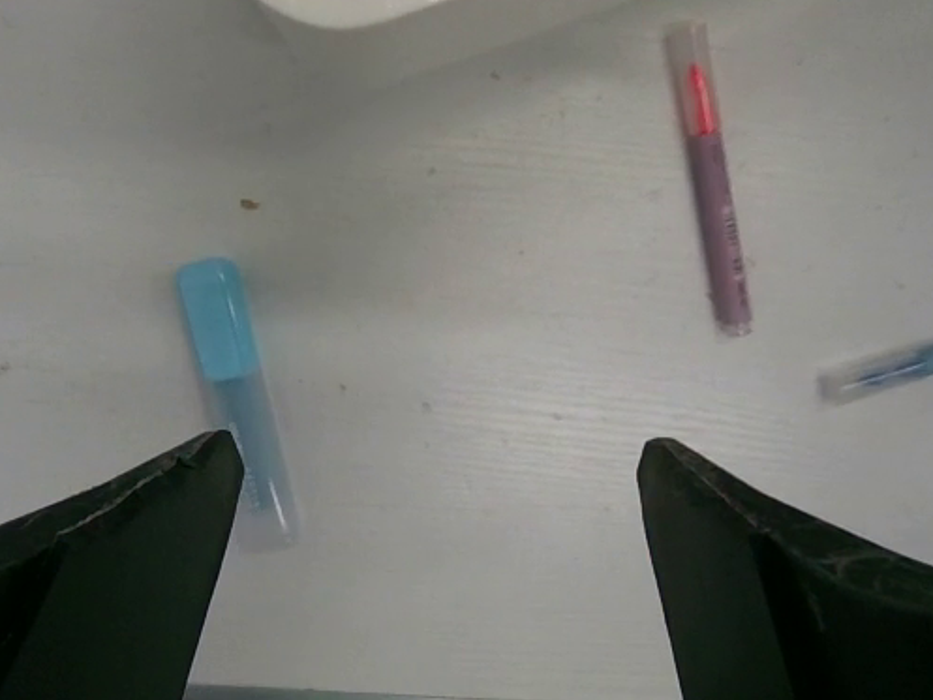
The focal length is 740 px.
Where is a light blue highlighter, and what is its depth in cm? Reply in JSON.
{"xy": [216, 310], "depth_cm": 27.3}
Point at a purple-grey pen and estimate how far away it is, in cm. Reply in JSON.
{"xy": [688, 47], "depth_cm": 27.2}
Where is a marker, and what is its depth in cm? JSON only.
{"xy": [903, 366], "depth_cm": 29.7}
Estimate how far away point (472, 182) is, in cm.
28.0
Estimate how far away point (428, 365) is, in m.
0.293
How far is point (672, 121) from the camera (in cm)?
27.7
